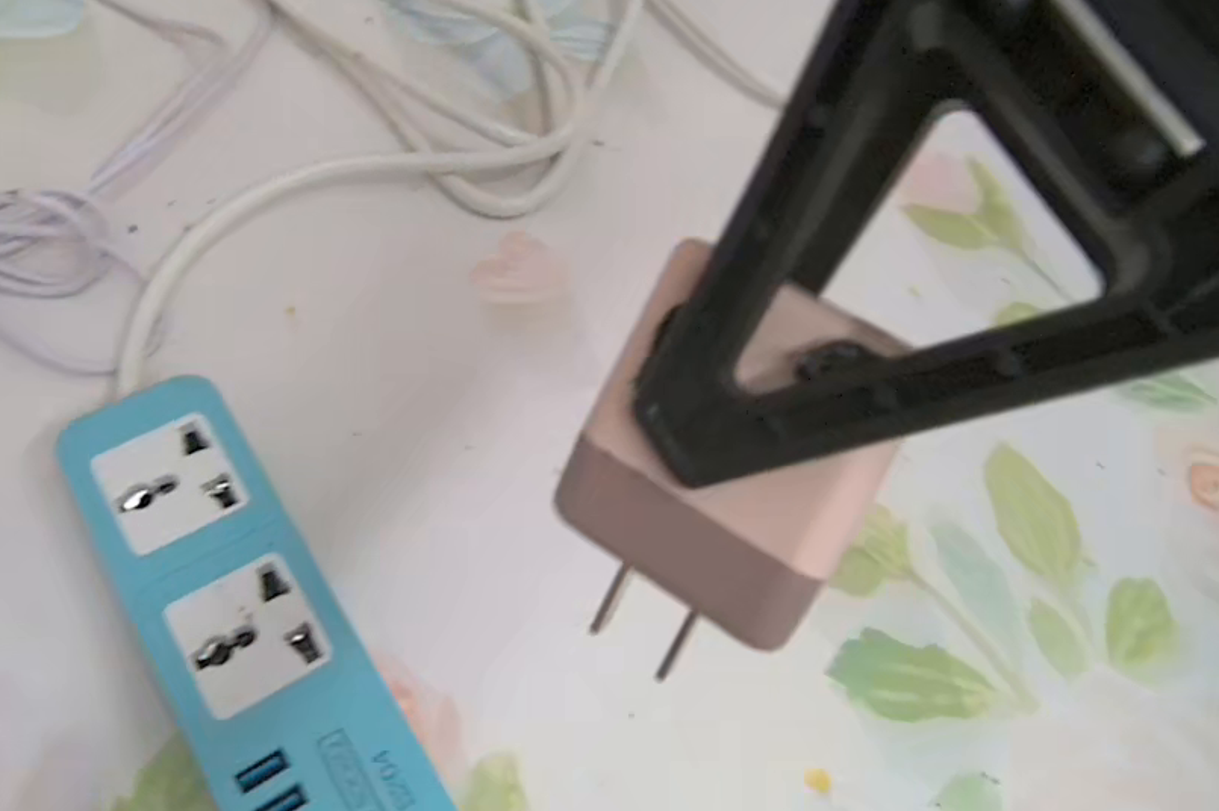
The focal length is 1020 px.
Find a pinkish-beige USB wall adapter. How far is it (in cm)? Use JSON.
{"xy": [742, 545], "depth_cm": 14.5}
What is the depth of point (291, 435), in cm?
34.0
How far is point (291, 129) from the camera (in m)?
0.42
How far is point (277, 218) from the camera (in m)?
0.39
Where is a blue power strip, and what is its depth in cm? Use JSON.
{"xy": [329, 796], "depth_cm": 25.0}
